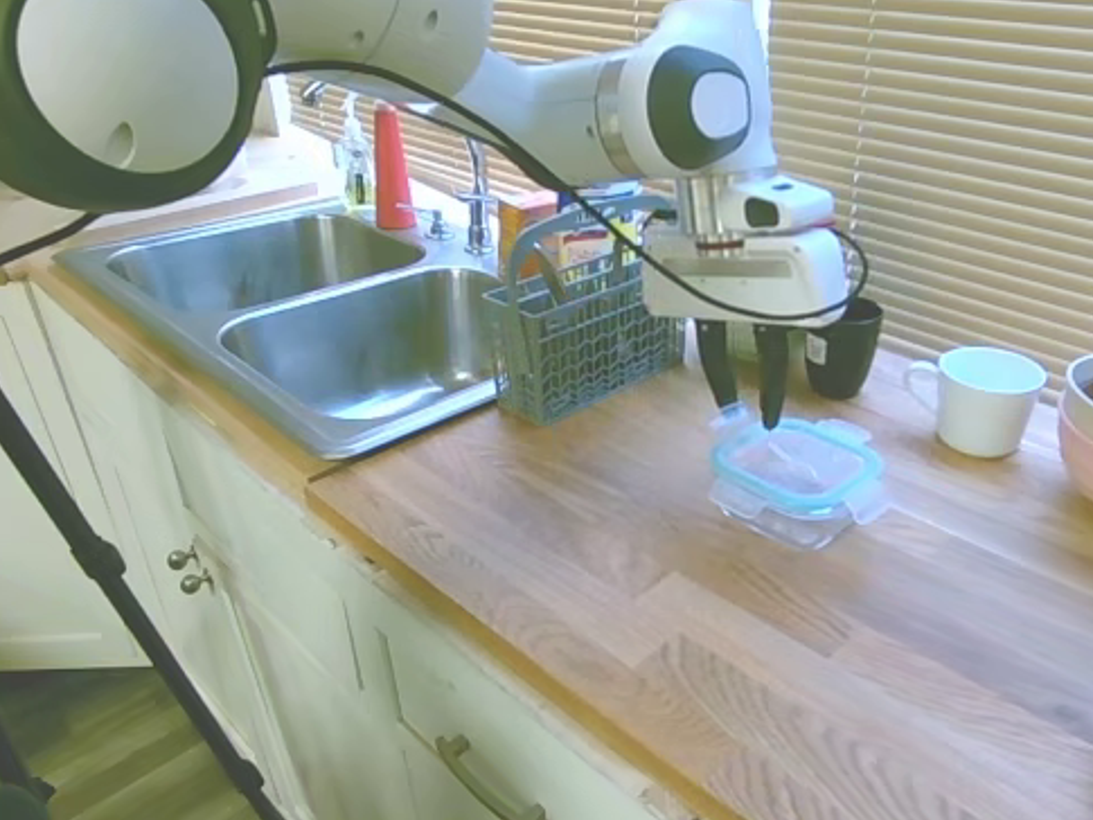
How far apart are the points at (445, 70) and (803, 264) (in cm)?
32.1
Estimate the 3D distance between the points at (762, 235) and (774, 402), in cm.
15.4
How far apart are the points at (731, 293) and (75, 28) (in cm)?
52.9
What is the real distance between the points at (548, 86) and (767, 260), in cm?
21.4
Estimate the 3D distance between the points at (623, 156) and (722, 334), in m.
0.203
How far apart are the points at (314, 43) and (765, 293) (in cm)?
40.3
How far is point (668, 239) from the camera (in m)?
0.774
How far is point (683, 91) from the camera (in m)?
0.593
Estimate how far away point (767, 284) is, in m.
0.714
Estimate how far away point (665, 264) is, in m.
0.790
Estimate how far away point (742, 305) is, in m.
0.739
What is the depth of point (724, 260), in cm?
74.1
